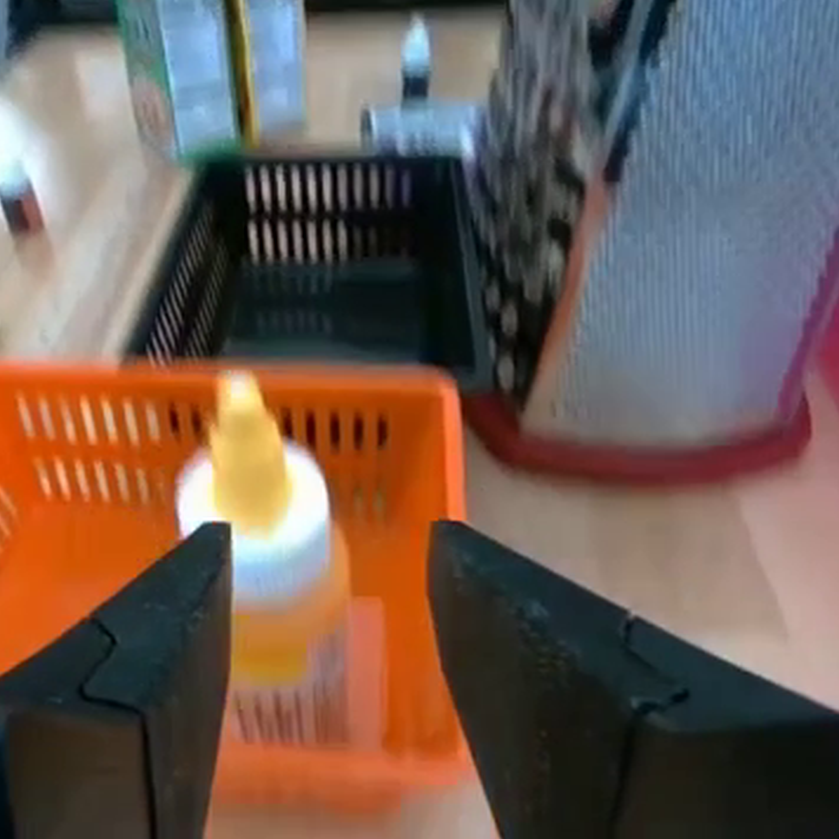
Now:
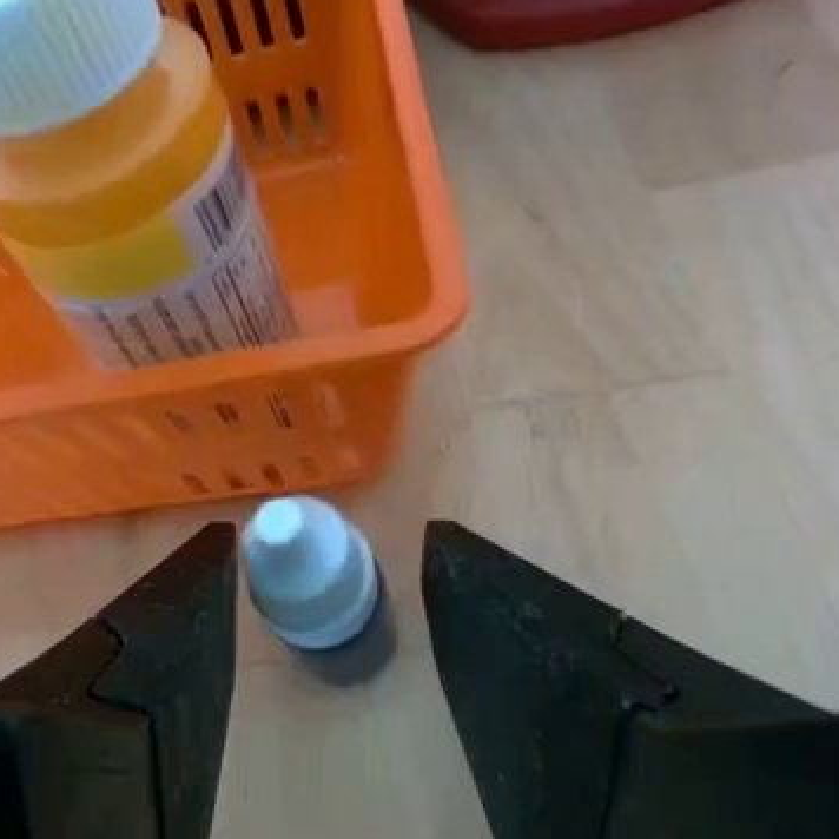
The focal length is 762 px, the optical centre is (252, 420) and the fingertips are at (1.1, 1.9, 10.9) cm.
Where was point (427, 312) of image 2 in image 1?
[452, 760]
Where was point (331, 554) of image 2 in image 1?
out of view
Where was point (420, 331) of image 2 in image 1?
[445, 774]
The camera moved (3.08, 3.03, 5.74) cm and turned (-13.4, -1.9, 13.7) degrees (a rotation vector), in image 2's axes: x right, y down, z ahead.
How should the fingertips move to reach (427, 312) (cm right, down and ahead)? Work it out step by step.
Match in image 1: (452, 760)
Lens distortion: small
Corrected for the turn = (452, 760) rotated by (13.4, 1.9, -13.7) degrees = (516, 512)
Disparity in y = 512 - 312 = 200 px
Pixels from centre = 512 - 420 = 92 px
Depth = (focal length * move down - pixels from centre * move ahead) / disparity = (762 * 3.03 - 92 * 5.74) / 200 = (2308.86 - 528.08) / 200 = 1780.78 / 200 = 8.9 cm
Right of the camera = (x - centre x) * depth / focal length = (427 - 252) * 8.9 / 762 = 2.0 cm
Down from the camera = (y - centre y) * depth / focal length = (312 - 420) * 8.9 / 762 = -1.3 cm
From the fingertips = (right, down, depth) - fingertips = (2.0, -1.3, 8.9) - (1.1, 1.9, 10.9) = (0.9, -3.2, -2.0) cm
Between the fingers? no
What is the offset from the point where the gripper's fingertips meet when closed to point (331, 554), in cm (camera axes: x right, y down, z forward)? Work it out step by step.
Match in image 1: out of view, so can't triangulate
Estimated depth ≈ 9.4 cm
Right of the camera = (x - centre x) * depth / focal length = (331 - 252) * 9.4 / 762 = 1.0 cm
Down from the camera = (y - centre y) * depth / focal length = (554 - 420) * 9.4 / 762 = 1.7 cm
From the fingertips = (right, down, depth) - fingertips = (1.0, 1.7, 9.4) - (1.1, 1.9, 10.9) = (-0.1, -0.2, -1.5) cm
Between the fingers? yes
